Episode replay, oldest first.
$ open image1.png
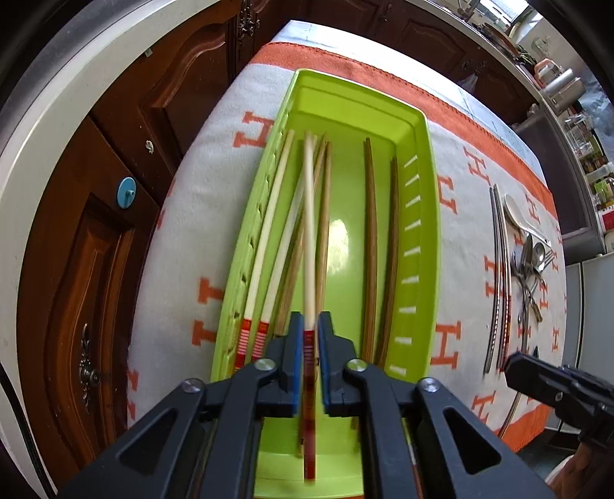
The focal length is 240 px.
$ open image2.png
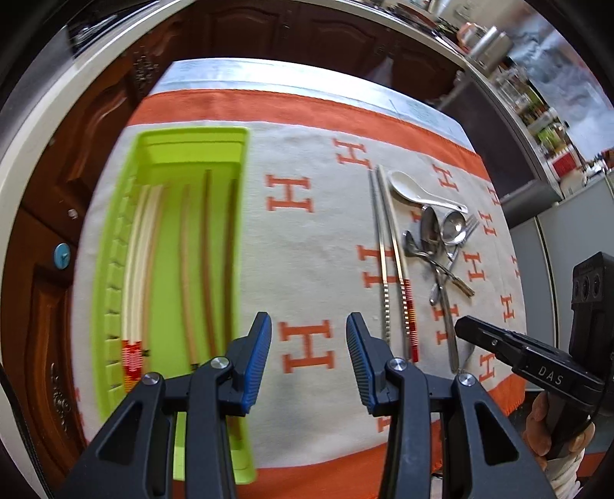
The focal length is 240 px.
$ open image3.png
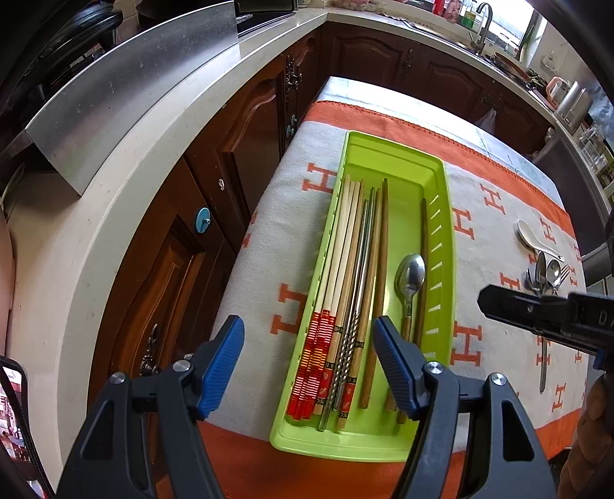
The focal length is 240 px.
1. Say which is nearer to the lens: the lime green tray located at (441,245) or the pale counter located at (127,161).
The lime green tray located at (441,245) and the pale counter located at (127,161) differ in depth, and the closer of them is the pale counter.
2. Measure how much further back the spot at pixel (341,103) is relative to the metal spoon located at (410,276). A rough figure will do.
In this image, the spot at pixel (341,103) is behind the metal spoon located at (410,276) by roughly 12 cm.
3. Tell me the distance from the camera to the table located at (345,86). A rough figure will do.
The table located at (345,86) is at a depth of 36 cm.
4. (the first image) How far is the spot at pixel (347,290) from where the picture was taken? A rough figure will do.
Along the camera's viewing axis, the spot at pixel (347,290) is 16 cm out.
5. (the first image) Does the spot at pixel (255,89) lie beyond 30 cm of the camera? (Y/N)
N
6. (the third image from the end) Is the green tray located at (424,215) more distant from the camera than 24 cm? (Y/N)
N
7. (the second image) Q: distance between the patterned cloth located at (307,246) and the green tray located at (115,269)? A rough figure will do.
Straight-line distance, the patterned cloth located at (307,246) to the green tray located at (115,269): 18 cm.
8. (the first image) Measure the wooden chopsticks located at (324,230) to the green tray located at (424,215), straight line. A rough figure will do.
A straight line from the wooden chopsticks located at (324,230) to the green tray located at (424,215) would be 7 cm long.
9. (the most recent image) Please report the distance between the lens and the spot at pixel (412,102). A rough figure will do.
The depth of the spot at pixel (412,102) is 36 cm.
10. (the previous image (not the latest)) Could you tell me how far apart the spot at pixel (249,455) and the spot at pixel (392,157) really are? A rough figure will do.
The actual distance between the spot at pixel (249,455) and the spot at pixel (392,157) is close to 37 cm.
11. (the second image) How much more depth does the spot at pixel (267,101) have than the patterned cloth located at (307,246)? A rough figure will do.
The extra depth of the spot at pixel (267,101) over the patterned cloth located at (307,246) is 5 cm.
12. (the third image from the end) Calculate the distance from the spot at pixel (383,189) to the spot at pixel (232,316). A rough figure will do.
The straight-line distance between the spot at pixel (383,189) and the spot at pixel (232,316) is 15 cm.
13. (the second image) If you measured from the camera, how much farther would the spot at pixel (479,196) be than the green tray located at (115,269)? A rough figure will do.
Along the viewing axis, the spot at pixel (479,196) lies beyond the green tray located at (115,269) by 19 cm.
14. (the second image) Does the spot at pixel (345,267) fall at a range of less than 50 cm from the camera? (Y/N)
Y
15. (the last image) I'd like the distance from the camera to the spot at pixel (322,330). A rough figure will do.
The spot at pixel (322,330) sits 18 cm from the camera.
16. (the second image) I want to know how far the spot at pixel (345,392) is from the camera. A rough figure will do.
From where the picture was taken, the spot at pixel (345,392) is about 19 cm away.
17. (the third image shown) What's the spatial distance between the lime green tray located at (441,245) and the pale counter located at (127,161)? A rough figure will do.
Between the lime green tray located at (441,245) and the pale counter located at (127,161), the distance is 29 cm.
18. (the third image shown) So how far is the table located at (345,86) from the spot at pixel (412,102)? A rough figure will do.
A string stretched from the table located at (345,86) to the spot at pixel (412,102) would measure 14 cm.
